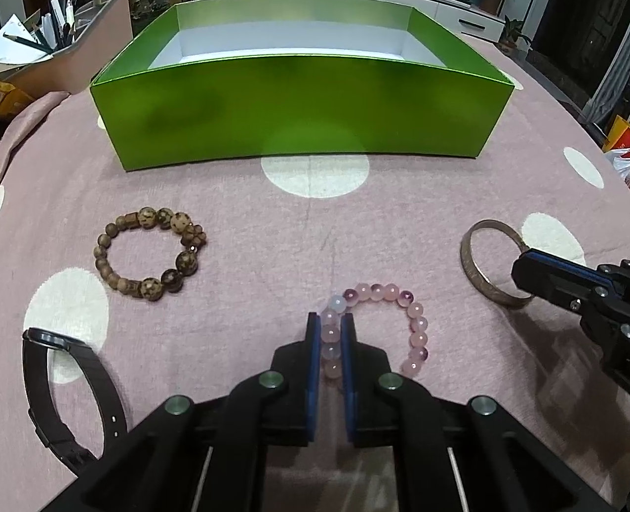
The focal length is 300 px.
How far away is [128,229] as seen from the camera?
15.9 centimetres

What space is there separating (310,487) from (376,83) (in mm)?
208

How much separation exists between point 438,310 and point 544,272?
2.33 inches

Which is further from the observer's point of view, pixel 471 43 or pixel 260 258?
pixel 471 43

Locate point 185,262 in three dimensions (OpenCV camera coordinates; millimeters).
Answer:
(-65, 4, 142)

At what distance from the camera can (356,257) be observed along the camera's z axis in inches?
6.31

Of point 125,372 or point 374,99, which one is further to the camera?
point 374,99

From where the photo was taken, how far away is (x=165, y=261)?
0.494 feet

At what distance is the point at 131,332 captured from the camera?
0.422 ft

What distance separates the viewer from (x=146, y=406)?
111 millimetres

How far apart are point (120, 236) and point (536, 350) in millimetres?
255

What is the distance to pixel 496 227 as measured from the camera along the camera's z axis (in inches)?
7.06

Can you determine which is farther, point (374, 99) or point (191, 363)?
point (374, 99)

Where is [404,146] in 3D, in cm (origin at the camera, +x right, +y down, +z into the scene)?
(6.3, -7.8, 19.9)

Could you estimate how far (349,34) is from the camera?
284mm

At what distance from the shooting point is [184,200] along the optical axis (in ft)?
0.565

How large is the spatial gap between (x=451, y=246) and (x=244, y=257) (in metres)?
0.119
